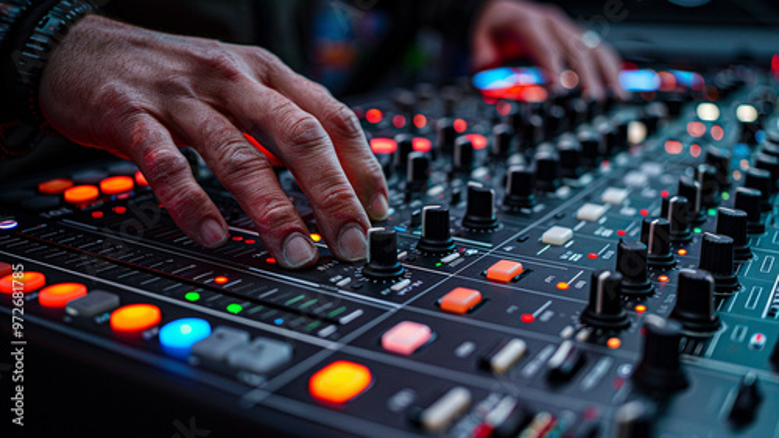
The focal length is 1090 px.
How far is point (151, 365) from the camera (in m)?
0.260
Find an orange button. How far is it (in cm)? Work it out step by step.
Position in the image: (340, 382)
Edges: (309, 390), (370, 374)
Apparent size = √((370 − 309)² + (390 − 374)²) = 63 px
True size ≈ 1.4 cm
Depth = focal length × true size / apparent size = 1090 × 1.4 / 63 = 24.2 cm
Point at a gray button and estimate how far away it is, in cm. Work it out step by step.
Position in the image: (260, 356)
Edges: (228, 362), (292, 351)
Apparent size = √((292 − 228)² + (362 − 351)²) = 65 px
True size ≈ 1.5 cm
Depth = focal length × true size / apparent size = 1090 × 1.5 / 65 = 25.2 cm
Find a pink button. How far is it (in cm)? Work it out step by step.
Position in the image: (405, 337)
Edges: (382, 343), (432, 331)
Apparent size = √((432 − 382)² + (343 − 331)²) = 51 px
True size ≈ 1.3 cm
Depth = focal length × true size / apparent size = 1090 × 1.3 / 51 = 27.8 cm
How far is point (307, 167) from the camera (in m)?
0.361
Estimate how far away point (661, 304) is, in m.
0.302
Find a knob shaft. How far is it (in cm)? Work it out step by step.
Position in the image: (661, 357)
Edges: (659, 317), (661, 393)
Apparent size = √((661 − 659)² + (393 − 317)²) = 76 px
True size ≈ 1.8 cm
Depth = focal length × true size / apparent size = 1090 × 1.8 / 76 = 25.8 cm
